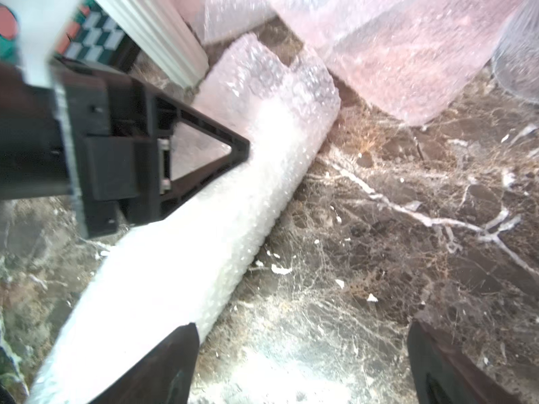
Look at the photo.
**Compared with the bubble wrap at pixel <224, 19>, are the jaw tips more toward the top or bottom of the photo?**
The jaw tips are nearer the bottom of the photo than the bubble wrap at pixel <224, 19>.

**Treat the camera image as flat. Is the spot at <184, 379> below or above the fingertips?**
The spot at <184, 379> appears below the fingertips in the camera image.

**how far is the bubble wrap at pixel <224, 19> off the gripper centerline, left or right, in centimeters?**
It's 9.7 centimeters left.

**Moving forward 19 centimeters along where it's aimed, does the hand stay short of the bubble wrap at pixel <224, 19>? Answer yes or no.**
yes

